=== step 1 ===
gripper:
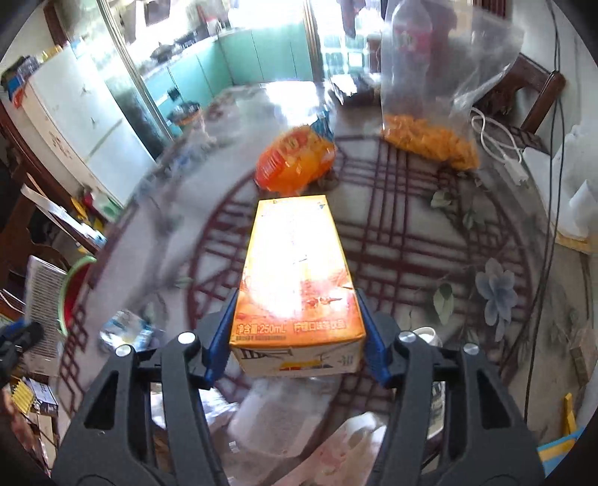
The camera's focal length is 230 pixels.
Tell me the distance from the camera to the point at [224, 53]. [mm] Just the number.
1957

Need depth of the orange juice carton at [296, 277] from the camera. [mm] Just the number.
114

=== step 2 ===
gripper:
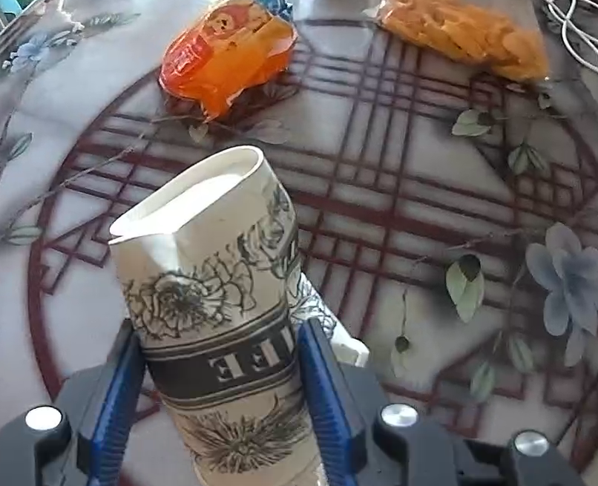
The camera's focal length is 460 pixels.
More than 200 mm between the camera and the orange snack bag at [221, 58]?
yes

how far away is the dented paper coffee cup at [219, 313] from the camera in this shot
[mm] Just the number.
104

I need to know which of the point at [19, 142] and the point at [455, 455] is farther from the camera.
point at [19, 142]

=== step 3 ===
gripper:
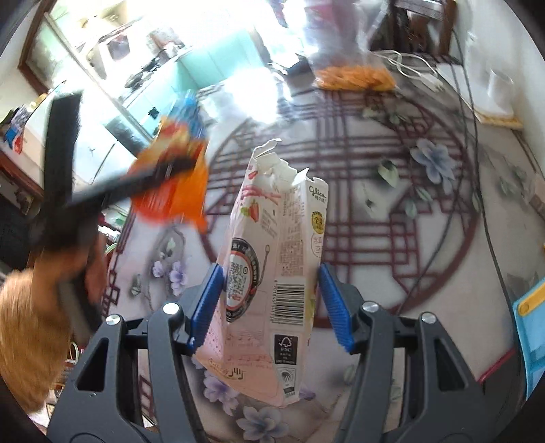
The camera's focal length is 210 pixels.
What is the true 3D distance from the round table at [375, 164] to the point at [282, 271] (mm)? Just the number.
211

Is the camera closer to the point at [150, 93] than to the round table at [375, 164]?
no

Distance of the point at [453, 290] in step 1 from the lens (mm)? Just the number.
195

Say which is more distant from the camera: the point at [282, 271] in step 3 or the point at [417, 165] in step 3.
point at [417, 165] in step 3

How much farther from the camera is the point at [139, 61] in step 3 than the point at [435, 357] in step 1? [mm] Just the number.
1784

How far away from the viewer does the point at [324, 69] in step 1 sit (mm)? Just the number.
838

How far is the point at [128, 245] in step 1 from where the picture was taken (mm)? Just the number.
300

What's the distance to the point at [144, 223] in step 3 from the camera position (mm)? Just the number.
368

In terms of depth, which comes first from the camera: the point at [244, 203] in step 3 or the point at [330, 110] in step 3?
point at [244, 203] in step 3

